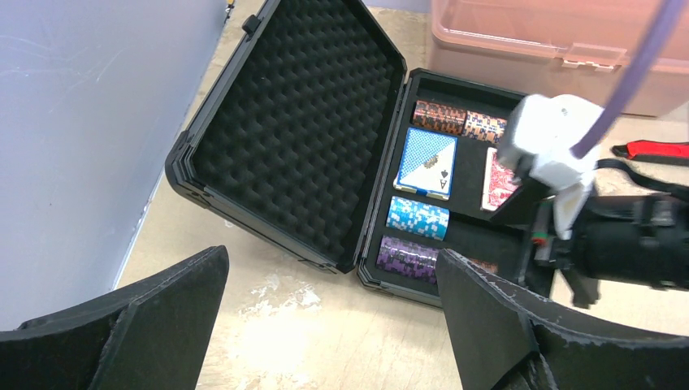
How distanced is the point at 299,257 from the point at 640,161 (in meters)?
0.537

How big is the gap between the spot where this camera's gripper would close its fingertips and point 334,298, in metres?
0.291

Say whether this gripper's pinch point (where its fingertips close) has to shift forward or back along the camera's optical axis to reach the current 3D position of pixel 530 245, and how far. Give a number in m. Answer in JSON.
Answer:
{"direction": "forward", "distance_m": 0.080}

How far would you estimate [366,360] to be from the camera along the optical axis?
394 millimetres

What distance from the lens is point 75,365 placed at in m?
0.065

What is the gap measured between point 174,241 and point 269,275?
5.21 inches

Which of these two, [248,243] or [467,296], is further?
[248,243]

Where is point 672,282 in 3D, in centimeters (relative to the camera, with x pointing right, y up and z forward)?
(18.6, -4.9, 19.9)

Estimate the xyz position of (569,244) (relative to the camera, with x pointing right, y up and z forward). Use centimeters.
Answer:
(14.1, -3.0, 22.1)

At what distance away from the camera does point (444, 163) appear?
1.449ft

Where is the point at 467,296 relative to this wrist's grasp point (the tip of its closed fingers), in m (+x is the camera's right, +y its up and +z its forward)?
(0.045, -0.007, -0.038)

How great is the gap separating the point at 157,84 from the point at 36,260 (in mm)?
272

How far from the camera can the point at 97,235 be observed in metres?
0.420

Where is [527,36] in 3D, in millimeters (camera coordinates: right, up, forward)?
(235, 210, 457)

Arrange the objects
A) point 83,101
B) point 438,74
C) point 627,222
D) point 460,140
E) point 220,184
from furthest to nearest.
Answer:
1. point 438,74
2. point 460,140
3. point 83,101
4. point 220,184
5. point 627,222

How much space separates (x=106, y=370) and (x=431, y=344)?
1.270 ft

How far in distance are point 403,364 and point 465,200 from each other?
20.5 centimetres

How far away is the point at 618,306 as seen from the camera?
1.424 ft

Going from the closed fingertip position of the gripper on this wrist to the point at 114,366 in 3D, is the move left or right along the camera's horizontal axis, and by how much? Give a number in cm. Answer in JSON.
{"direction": "left", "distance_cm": 4.4}

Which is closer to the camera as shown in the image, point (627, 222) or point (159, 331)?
point (159, 331)

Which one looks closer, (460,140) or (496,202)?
(496,202)

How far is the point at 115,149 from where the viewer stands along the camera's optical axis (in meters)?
0.432

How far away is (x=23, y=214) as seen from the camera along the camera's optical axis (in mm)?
327

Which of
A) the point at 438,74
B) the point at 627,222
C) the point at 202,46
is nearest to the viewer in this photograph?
the point at 627,222

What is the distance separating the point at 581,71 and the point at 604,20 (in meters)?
0.072

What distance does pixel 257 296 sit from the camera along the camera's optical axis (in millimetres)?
419

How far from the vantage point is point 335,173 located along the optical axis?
0.415 m
